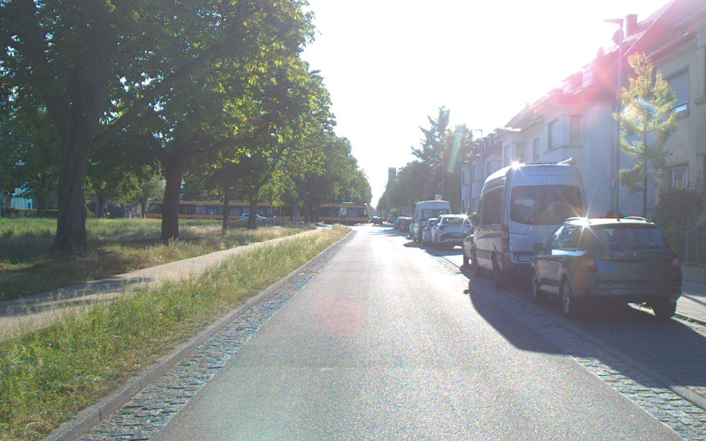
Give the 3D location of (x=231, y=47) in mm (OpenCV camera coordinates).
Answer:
(-3280, -4488, 21265)

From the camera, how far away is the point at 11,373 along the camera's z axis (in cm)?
698

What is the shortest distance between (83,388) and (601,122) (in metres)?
34.2

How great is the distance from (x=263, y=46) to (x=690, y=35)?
1323cm

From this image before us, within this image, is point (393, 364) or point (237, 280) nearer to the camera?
point (393, 364)

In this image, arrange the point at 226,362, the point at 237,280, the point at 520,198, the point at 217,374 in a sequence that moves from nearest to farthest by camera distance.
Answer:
the point at 217,374
the point at 226,362
the point at 237,280
the point at 520,198

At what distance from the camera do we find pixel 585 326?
1074 cm

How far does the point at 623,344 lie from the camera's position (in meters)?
9.25

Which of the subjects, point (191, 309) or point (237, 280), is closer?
point (191, 309)

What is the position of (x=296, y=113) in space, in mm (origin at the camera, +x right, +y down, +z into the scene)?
(-2064, -3783, 28911)

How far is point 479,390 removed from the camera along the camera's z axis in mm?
6730

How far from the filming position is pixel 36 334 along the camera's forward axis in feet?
29.3

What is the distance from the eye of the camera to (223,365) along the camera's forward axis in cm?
798

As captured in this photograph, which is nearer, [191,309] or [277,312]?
[191,309]

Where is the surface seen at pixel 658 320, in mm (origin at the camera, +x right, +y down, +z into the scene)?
(4531, 1410, 11383)

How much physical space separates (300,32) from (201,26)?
12.5ft

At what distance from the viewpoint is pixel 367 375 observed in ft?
24.1

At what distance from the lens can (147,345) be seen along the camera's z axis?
8.64 meters

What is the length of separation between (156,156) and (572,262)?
22.5 meters

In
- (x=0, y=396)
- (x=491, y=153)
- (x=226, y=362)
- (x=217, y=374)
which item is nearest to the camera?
(x=0, y=396)

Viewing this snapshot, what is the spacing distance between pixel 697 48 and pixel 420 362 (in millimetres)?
18683

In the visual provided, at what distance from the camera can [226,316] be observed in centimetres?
1099

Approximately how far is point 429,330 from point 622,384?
3308mm
